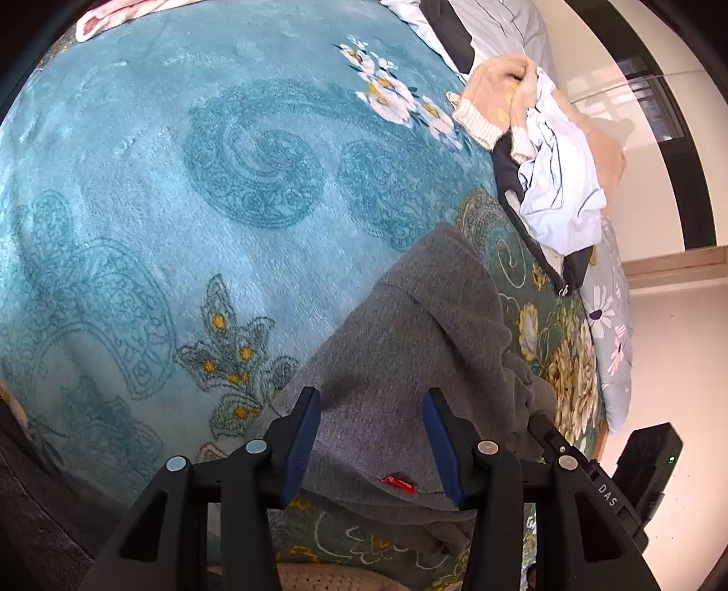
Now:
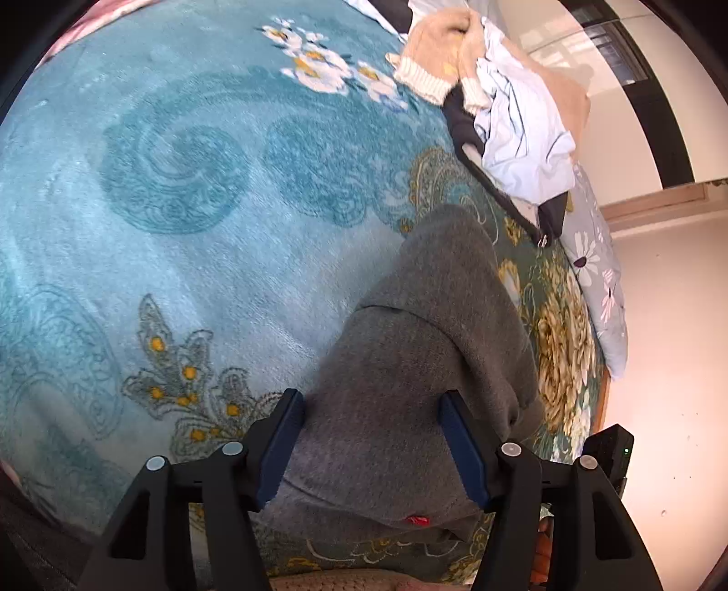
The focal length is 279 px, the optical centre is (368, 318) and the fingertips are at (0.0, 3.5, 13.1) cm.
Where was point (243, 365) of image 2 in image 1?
[296, 356]
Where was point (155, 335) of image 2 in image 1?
[218, 313]
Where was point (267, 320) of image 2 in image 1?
[324, 321]
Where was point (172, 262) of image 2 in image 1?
[247, 251]
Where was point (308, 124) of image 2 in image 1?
[377, 151]
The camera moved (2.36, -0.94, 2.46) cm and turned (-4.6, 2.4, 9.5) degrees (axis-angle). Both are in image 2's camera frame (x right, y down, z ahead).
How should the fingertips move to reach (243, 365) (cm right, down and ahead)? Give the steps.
In image 1: (296, 356)
Lens distortion: too large to triangulate
Estimated depth ≈ 15.3 cm
Right of the camera ≈ -7.4 cm
Down from the camera ≈ 2.8 cm
From the fingertips = (right, down, depth) − fingertips = (-7.4, 2.8, 15.3) − (0.0, 3.5, 13.1) = (-7.4, -0.7, 2.2) cm
Between the fingers? no
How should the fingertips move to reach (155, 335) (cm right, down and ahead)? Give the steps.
In image 1: (218, 313)
Lens distortion: too large to triangulate
Estimated depth ≈ 12.5 cm
Right of the camera ≈ -12.1 cm
Down from the camera ≈ 1.0 cm
From the fingertips = (right, down, depth) − fingertips = (-12.1, 1.0, 12.5) − (0.0, 3.5, 13.1) = (-12.1, -2.5, -0.6) cm
Between the fingers? no
